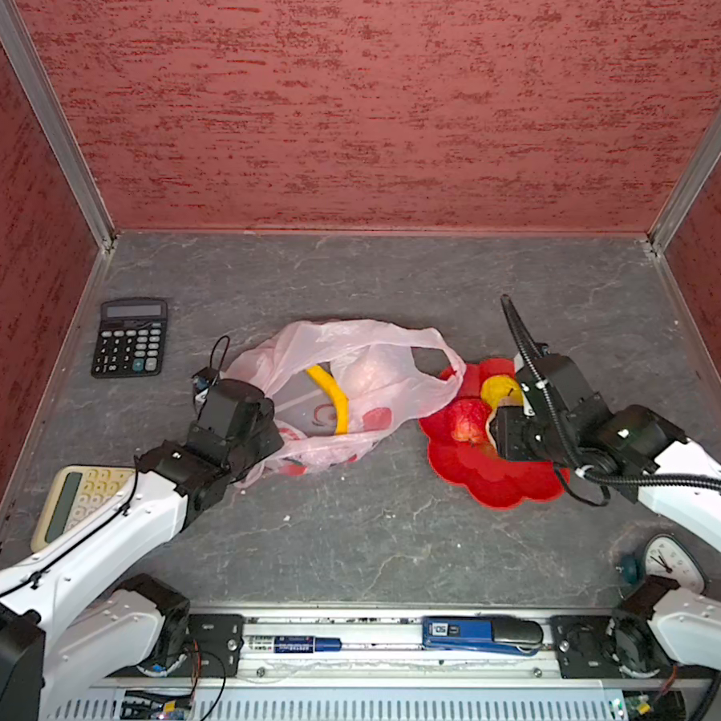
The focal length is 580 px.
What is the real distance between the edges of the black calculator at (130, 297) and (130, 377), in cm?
15.5
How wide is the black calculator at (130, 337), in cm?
12.6
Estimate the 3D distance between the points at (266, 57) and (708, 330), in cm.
96.5
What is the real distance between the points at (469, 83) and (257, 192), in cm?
46.6
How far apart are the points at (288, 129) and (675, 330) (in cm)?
82.4
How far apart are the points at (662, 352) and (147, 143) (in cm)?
103.2
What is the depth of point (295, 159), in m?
1.12
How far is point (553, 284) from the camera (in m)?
1.16
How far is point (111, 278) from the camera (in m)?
1.16
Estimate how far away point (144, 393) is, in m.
1.00
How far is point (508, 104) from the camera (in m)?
1.03
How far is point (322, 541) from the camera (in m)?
0.84
